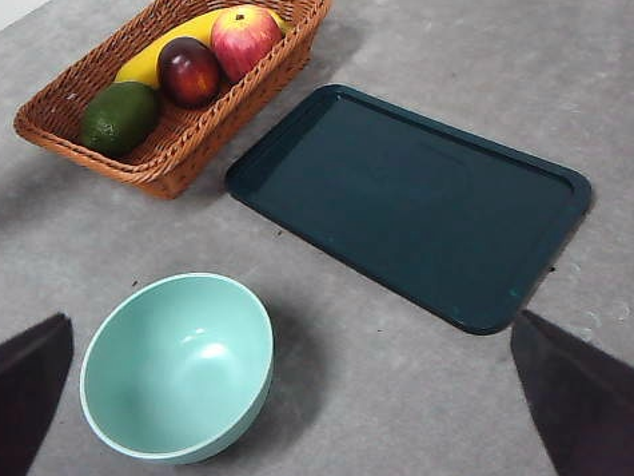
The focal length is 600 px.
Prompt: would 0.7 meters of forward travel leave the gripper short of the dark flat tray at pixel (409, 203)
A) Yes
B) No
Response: B

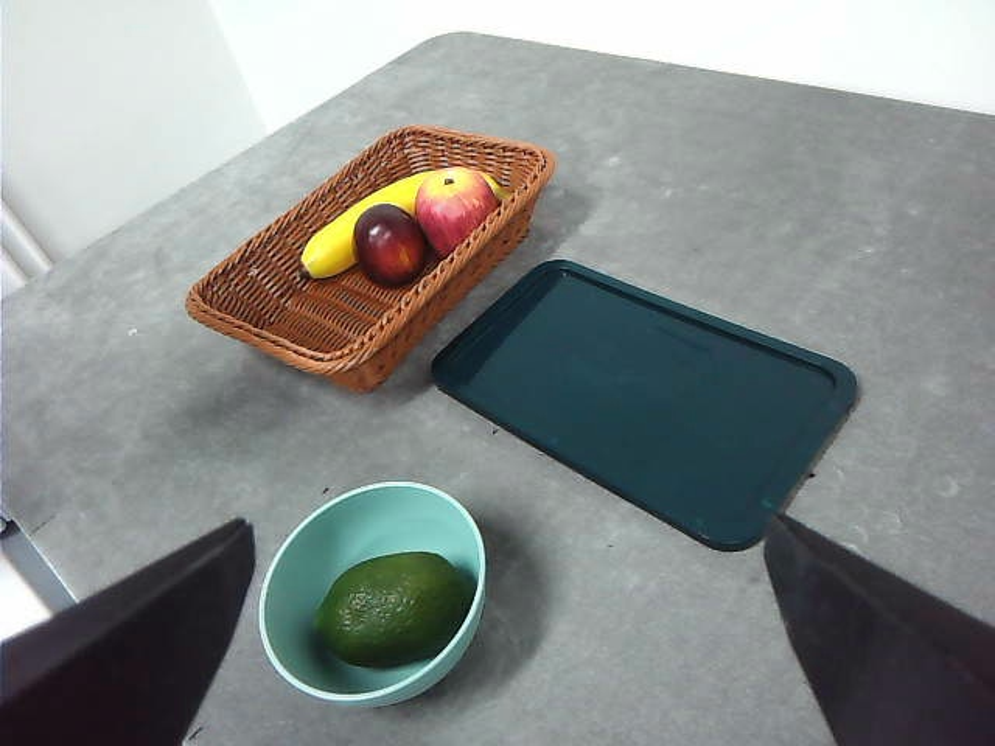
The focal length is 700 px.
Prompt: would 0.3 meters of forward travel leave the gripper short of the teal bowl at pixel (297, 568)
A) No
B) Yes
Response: A

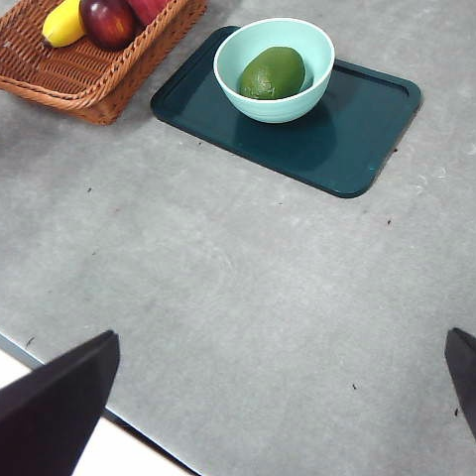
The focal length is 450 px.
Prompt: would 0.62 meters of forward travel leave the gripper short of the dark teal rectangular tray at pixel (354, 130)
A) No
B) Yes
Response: A

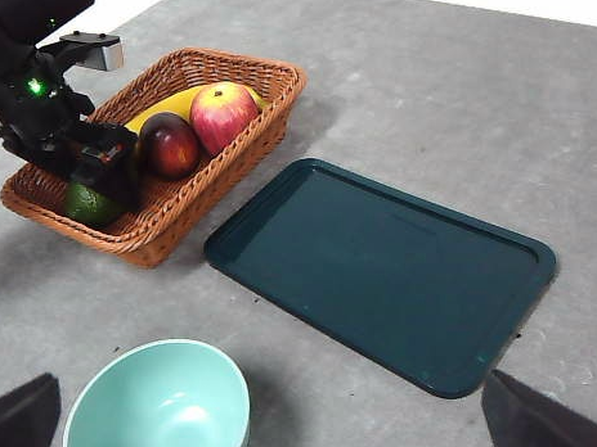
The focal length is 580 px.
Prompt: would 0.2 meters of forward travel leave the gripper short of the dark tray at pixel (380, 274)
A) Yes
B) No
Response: A

